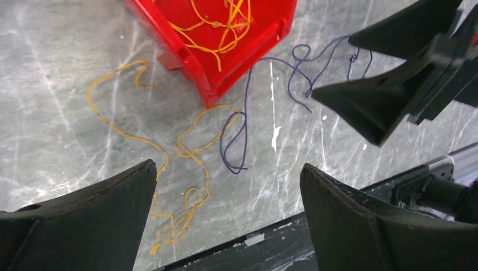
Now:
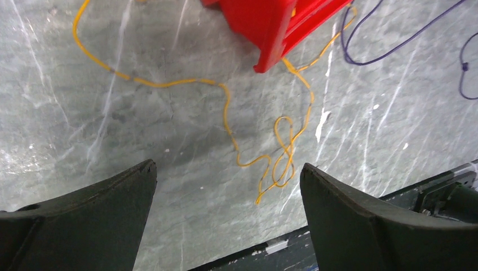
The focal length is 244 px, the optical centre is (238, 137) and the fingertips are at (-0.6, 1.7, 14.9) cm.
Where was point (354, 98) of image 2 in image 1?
[301, 114]
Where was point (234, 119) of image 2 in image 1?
[200, 141]
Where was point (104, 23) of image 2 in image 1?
[103, 91]
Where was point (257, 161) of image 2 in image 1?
[224, 170]
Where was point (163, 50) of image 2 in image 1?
[142, 101]
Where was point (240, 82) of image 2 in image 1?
[200, 114]
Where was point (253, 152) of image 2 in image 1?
[220, 164]
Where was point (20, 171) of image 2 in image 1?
[57, 188]
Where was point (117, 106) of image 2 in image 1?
[115, 142]
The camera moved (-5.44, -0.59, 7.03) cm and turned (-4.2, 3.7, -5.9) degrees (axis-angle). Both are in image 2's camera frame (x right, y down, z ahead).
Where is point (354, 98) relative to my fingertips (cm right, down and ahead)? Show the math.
Same point in image 1: (301, 114)
Lens distortion: small
Corrected for the turn = (301, 114) rotated by (4.2, -3.7, 5.9) degrees = (288, 102)
Shift in x = 288 − 354 = -66 px
Pixels from centre = 288 − 238 = 50 px
Depth = (focal length × move right − pixels from centre × move ahead) ÷ shift = (244 × (-5.44) − 50 × 7.03) ÷ (-66) = (-1327.36 − 351.5) ÷ (-66) = -1678.86 ÷ (-66) = 25.4 cm
Right of the camera = (x − centre x) × depth ÷ focal length = (354 − 238) × 25.4 ÷ 244 = 12.1 cm
Down from the camera = (y − centre y) × depth ÷ focal length = (98 − 137) × 25.4 ÷ 244 = -4.1 cm
Offset = (right, down, depth) − fingertips = (12.1, -4.1, 25.4) − (-0.6, 1.7, 14.9) = (12.7, -5.8, 10.5) cm
Between the fingers? no
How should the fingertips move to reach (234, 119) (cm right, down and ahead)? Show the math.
Same point in image 1: (200, 141)
Lens distortion: small
Corrected for the turn = (200, 141) rotated by (4.2, -3.7, 5.9) degrees = (184, 118)
Shift in x = 184 − 234 = -50 px
Pixels from centre = 184 − 238 = -54 px
Depth = (focal length × move right − pixels from centre × move ahead) ÷ shift = (244 × (-5.44) − (-54) × 7.03) ÷ (-50) = (-1327.36 − (-379.62)) ÷ (-50) = -947.74 ÷ (-50) = 19.0 cm
Right of the camera = (x − centre x) × depth ÷ focal length = (234 − 238) × 19.0 ÷ 244 = -0.3 cm
Down from the camera = (y − centre y) × depth ÷ focal length = (119 − 137) × 19.0 ÷ 244 = -1.4 cm
Offset = (right, down, depth) − fingertips = (-0.3, -1.4, 19.0) − (-0.6, 1.7, 14.9) = (0.3, -3.1, 4.1) cm
Between the fingers? no
